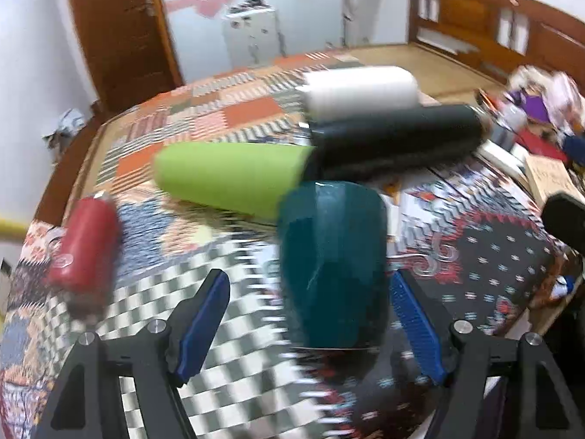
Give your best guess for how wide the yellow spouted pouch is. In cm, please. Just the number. No yellow spouted pouch in this image
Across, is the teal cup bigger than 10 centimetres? No
